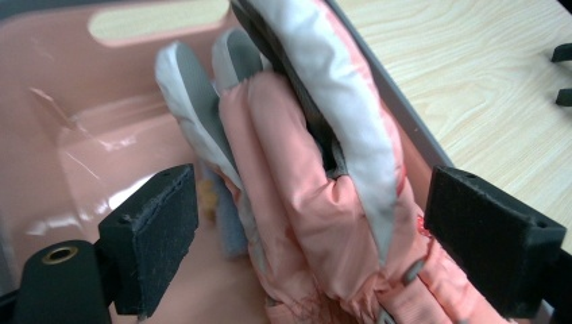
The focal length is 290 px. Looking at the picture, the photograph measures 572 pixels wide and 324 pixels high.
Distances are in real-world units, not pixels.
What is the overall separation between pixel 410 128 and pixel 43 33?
20.1 centimetres

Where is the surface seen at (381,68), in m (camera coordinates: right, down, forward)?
(0.057, -0.057, 0.176)

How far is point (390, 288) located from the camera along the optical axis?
0.097 meters

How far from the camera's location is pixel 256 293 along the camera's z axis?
19.2 centimetres

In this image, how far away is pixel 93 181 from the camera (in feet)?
0.625

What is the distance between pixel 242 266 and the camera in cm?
19.6

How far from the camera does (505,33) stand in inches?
16.19

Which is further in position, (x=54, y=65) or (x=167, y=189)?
(x=54, y=65)

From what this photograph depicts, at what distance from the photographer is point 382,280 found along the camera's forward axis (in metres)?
0.096

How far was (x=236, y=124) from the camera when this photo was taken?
10.3cm

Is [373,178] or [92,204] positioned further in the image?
[92,204]

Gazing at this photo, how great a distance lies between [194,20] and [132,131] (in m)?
0.126

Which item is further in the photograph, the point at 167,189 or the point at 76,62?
the point at 76,62

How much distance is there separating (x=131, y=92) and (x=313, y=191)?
0.578 feet

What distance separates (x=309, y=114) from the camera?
9.3 centimetres

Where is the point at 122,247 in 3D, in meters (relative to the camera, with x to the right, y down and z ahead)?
(-0.035, 0.018, 0.063)

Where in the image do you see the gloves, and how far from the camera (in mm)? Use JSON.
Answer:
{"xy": [304, 182], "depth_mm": 90}

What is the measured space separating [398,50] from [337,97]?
0.292m
